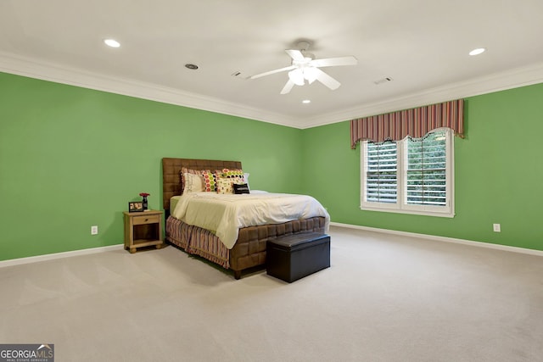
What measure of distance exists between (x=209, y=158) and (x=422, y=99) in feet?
13.4

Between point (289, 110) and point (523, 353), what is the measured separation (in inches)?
208

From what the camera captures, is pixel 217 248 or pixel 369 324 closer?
pixel 369 324

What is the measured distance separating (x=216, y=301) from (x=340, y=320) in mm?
1066

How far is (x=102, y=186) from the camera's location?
3.98m

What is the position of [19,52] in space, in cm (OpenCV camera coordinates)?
(-308, -156, 324)

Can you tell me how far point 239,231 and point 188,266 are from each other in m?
0.94

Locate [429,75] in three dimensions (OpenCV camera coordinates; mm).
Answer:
(2356, -1579, 3953)

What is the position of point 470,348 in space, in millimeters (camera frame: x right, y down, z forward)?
(1266, 1069, 1689)

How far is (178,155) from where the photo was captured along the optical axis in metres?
4.75

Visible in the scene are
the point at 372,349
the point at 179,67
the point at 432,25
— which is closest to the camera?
the point at 372,349

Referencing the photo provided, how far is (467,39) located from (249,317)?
3629mm

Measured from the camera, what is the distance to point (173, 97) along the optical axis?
15.2 feet

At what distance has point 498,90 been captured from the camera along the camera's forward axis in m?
4.02

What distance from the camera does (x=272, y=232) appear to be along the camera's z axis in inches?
127

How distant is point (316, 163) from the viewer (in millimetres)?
6605

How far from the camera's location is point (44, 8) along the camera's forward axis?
95.0 inches

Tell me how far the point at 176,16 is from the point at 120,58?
133cm

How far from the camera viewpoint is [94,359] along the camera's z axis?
1.60 m

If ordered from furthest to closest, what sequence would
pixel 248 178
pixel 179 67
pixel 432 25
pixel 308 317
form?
pixel 248 178 > pixel 179 67 > pixel 432 25 > pixel 308 317

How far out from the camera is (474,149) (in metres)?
4.26

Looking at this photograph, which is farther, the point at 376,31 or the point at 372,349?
the point at 376,31

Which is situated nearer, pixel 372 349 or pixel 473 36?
pixel 372 349
